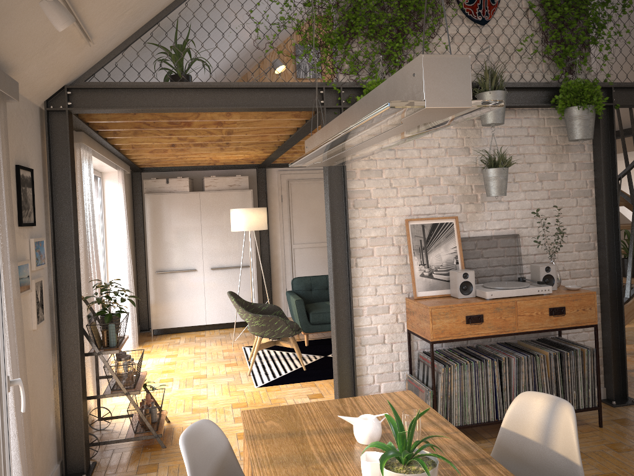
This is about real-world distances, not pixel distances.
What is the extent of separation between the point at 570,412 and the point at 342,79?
2.64 meters

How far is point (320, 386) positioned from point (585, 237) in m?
2.65

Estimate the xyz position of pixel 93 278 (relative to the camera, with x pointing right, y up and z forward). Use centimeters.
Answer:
(-187, -53, 458)

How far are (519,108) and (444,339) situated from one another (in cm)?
192

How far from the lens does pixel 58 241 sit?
3.53 metres

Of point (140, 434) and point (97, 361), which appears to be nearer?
point (140, 434)

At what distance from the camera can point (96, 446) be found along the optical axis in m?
3.99

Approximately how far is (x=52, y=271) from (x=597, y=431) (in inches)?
150

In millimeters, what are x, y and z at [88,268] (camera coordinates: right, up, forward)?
(-1851, -433, 4451)

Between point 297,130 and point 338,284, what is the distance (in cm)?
188

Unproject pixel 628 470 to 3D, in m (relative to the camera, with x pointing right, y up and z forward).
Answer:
(1.85, -1.51, 3.26)

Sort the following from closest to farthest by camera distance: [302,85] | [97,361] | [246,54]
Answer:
1. [302,85]
2. [97,361]
3. [246,54]

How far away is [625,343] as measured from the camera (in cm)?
434

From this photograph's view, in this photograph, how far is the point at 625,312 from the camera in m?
4.58

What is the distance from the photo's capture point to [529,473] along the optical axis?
2.25 m

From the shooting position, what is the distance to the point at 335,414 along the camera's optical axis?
2.34 metres

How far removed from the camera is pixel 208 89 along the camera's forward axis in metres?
3.74

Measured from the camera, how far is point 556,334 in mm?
4322

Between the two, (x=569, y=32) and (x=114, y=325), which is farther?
(x=569, y=32)

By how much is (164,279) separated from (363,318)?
14.7 ft

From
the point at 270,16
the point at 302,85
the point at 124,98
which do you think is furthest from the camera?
the point at 270,16

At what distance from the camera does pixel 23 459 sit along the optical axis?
2.64 metres
